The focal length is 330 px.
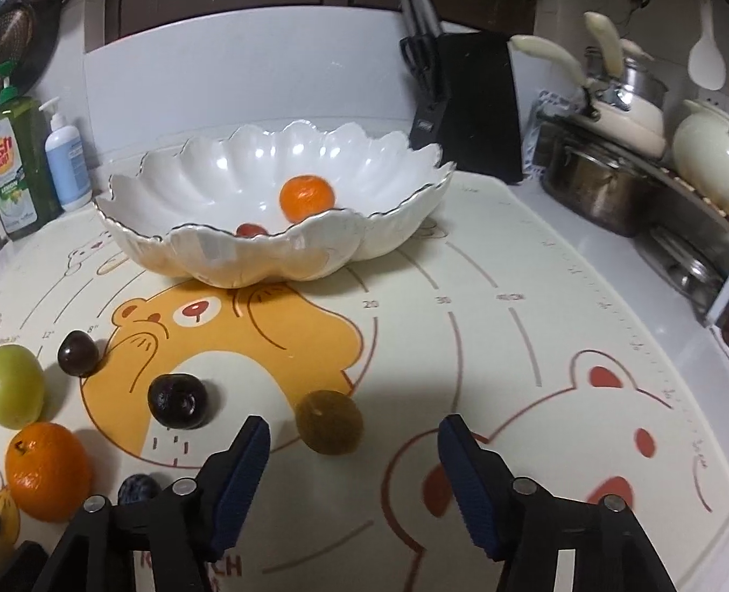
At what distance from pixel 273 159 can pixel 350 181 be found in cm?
9.5

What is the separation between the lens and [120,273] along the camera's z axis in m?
0.222

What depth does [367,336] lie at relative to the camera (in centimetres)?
18.5

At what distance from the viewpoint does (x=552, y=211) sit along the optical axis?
0.402 meters

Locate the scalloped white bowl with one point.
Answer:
[219, 254]

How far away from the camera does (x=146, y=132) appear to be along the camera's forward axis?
0.384m

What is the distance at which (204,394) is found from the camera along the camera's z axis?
0.129 meters

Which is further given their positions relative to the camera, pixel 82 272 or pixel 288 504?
pixel 82 272

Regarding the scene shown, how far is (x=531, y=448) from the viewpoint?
134 mm

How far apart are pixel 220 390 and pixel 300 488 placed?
6.5 cm

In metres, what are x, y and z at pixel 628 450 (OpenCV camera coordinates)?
(0.152, 0.082, 0.129)

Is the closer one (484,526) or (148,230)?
(484,526)

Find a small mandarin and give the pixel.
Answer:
[307, 197]

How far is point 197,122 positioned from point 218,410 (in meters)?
0.451

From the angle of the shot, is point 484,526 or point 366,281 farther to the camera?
point 366,281

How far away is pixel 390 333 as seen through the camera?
189 mm

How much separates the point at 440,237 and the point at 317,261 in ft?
0.505

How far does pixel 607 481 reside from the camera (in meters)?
0.116

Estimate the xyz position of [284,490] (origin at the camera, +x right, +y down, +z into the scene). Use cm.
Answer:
(-3.2, 7.7, 11.3)
